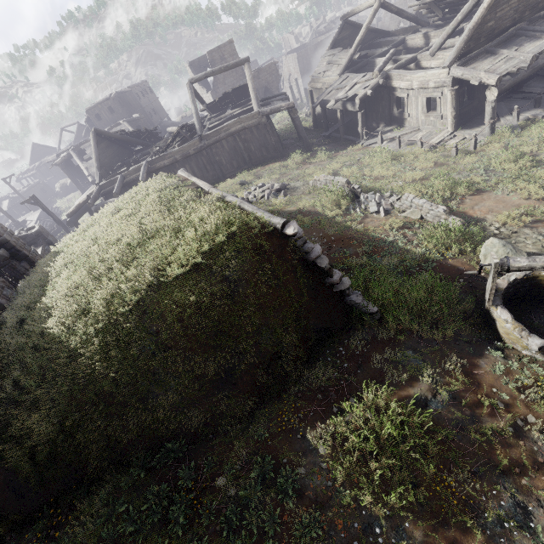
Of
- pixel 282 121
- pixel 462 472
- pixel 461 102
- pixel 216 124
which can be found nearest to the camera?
pixel 462 472

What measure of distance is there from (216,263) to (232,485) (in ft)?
12.4

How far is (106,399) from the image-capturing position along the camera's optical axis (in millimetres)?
4809

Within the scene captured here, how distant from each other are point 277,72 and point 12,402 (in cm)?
4975

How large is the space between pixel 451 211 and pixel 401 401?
7783mm

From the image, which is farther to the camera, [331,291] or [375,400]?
[331,291]

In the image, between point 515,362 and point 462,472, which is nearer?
point 462,472

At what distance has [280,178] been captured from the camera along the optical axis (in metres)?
16.5

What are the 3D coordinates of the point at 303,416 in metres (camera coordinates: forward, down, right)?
(5.07, 2.68, 0.58)

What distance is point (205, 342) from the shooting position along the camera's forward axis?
5148 mm

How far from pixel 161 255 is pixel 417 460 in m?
5.67

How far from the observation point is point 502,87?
12773mm

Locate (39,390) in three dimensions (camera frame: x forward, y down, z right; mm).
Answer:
(4746, 2069, -4056)

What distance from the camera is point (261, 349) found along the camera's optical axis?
539 cm

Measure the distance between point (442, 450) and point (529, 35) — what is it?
20.3 meters

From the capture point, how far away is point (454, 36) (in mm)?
18062

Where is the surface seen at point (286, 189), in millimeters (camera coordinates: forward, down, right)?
(14773, -4455, 762)

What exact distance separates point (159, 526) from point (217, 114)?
89.5 ft

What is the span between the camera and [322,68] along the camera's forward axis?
76.0ft

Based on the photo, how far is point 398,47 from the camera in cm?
2247

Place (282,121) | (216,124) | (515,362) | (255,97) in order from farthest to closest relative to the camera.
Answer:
(282,121) → (216,124) → (255,97) → (515,362)

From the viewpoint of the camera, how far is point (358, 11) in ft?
70.5

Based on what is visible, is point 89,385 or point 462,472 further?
point 89,385
